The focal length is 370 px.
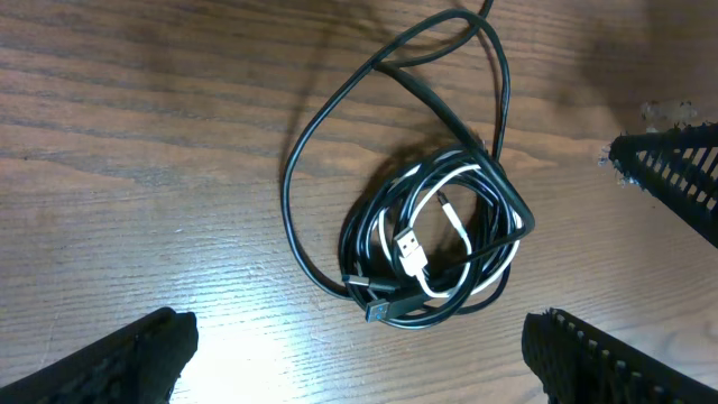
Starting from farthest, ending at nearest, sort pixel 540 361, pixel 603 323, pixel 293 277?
pixel 603 323 > pixel 293 277 > pixel 540 361

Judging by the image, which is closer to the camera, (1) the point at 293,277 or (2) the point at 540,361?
(2) the point at 540,361

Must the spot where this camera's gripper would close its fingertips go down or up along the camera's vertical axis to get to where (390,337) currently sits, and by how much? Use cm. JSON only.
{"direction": "down", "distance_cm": 5.9}

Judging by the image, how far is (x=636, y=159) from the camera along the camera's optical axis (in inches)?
8.36

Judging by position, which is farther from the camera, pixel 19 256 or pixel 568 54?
pixel 568 54

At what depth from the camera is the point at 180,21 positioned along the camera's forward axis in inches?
7.08

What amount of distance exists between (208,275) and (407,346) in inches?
5.67

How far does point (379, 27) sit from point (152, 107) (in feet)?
0.44

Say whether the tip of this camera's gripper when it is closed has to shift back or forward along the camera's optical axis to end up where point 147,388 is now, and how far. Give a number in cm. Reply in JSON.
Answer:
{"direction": "back", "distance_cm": 1.7}

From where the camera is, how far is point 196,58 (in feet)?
0.61

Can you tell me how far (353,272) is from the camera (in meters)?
0.22

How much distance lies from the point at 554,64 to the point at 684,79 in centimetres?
16.4

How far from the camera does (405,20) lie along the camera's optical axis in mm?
224

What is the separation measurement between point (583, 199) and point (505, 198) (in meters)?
0.12

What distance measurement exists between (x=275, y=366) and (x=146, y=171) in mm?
135

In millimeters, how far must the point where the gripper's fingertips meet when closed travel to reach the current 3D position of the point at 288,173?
127

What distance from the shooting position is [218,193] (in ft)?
0.65

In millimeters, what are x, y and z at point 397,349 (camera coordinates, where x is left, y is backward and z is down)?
(-25, -254, 103)

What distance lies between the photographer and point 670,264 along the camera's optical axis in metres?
0.36

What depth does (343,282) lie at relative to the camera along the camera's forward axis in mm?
221

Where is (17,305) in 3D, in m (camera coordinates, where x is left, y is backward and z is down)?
(0.163, -0.170, 0.049)

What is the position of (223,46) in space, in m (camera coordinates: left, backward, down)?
(0.072, -0.189, -0.081)

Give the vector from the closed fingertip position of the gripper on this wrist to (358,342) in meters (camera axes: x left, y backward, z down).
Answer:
(0.001, -0.147, 0.060)

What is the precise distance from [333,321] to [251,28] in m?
0.18

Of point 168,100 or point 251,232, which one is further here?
point 251,232

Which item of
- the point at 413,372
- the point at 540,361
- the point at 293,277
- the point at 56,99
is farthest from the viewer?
the point at 413,372

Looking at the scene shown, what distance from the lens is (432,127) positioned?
241 mm
